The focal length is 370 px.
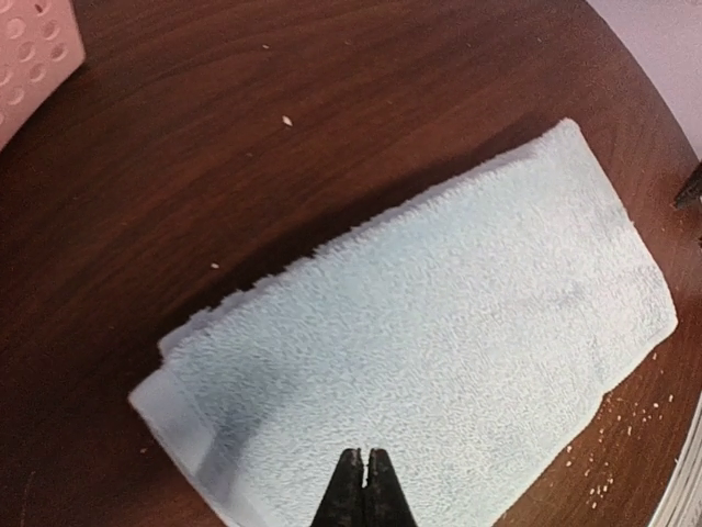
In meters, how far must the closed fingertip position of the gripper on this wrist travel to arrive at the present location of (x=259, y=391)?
0.056

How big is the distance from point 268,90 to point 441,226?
0.112 meters

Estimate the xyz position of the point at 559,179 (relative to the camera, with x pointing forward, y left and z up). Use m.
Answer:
(0.215, -0.133, 0.063)

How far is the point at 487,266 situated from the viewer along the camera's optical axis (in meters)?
0.179

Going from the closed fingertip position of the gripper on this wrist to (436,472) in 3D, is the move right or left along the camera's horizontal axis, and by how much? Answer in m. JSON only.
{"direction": "right", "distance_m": 0.033}

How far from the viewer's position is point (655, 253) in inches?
10.24

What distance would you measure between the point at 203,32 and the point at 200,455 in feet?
0.695

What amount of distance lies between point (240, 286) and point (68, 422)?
0.097 meters

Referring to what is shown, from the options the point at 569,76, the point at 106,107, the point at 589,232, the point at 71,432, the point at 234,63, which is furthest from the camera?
the point at 569,76

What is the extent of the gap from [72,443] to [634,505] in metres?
0.370

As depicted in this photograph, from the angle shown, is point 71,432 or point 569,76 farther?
point 569,76

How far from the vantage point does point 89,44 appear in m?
0.141

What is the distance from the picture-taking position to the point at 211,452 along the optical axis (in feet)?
0.401

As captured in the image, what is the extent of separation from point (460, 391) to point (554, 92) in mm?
254

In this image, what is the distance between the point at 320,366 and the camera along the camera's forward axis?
5.55 inches

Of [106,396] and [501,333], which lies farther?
[501,333]

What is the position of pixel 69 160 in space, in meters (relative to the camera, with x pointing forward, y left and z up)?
(0.130, 0.136, 0.053)

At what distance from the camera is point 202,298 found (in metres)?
0.141

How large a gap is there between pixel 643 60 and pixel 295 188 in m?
0.565

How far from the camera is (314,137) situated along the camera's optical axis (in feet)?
0.564

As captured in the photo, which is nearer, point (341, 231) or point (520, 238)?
point (341, 231)

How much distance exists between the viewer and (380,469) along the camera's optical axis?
0.260 feet

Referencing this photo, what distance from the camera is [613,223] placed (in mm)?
226

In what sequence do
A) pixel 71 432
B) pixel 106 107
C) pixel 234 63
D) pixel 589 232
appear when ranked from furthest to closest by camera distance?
1. pixel 589 232
2. pixel 234 63
3. pixel 106 107
4. pixel 71 432

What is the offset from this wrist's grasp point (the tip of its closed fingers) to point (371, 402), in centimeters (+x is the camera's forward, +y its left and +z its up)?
(5.2, -0.3, 0.1)

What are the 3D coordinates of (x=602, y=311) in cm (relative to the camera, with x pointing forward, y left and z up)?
(20.0, -15.5, -2.3)

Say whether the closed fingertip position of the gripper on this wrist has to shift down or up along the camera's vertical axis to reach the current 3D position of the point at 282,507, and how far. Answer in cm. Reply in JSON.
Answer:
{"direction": "down", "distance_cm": 4.0}
